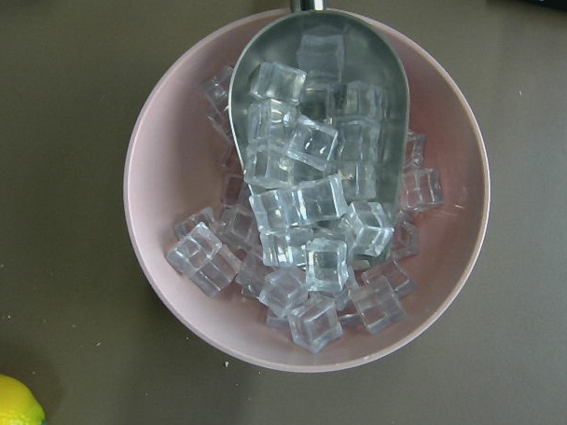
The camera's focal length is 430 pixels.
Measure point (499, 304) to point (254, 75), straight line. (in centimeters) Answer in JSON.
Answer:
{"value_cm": 24.2}
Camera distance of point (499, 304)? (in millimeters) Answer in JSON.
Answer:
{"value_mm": 321}
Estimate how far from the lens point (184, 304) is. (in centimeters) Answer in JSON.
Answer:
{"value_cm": 24.3}
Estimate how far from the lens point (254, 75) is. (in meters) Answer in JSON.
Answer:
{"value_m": 0.250}
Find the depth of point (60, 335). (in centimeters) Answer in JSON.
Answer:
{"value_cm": 32.8}
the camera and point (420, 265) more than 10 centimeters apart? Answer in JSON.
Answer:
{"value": true}
